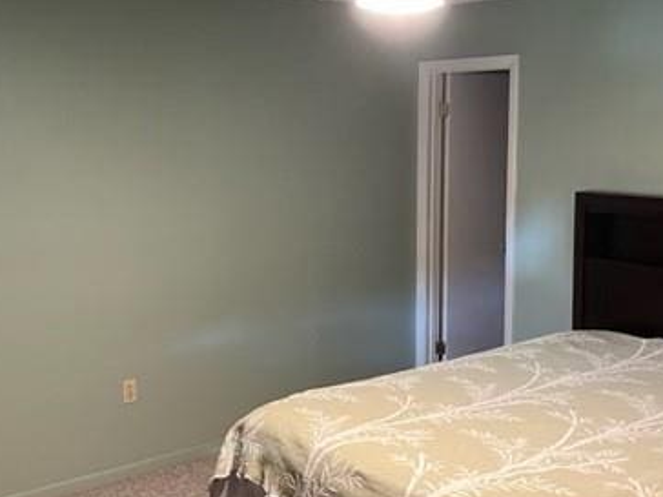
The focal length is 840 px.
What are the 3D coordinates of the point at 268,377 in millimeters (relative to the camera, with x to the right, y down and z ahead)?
(-329, 672, 4386)

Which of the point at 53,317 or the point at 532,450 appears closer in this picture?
the point at 532,450

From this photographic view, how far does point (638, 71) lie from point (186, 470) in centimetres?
280

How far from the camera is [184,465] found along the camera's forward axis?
4.07 meters

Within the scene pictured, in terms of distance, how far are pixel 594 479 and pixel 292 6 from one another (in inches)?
112

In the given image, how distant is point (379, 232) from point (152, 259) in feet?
4.64

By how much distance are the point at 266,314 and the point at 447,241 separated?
1.21 m

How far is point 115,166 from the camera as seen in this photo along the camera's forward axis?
146 inches

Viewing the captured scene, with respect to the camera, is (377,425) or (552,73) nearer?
(377,425)

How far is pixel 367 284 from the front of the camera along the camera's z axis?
4749 mm

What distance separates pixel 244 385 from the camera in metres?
4.30

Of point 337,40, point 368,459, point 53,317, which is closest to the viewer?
point 368,459

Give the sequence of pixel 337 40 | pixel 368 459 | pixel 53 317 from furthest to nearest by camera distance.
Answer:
pixel 337 40 → pixel 53 317 → pixel 368 459

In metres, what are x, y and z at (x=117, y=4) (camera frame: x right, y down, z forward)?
(-0.93, -1.06, 3.61)

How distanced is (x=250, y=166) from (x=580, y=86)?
1644mm

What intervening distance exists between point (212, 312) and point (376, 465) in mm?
1903

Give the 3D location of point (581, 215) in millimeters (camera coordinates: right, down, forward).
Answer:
(1184, -156, 4013)

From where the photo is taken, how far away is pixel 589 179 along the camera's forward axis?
13.4 ft

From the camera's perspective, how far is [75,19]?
3500 mm

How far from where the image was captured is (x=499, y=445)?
8.19ft

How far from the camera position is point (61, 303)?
3618 mm

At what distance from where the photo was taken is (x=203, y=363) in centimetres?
412
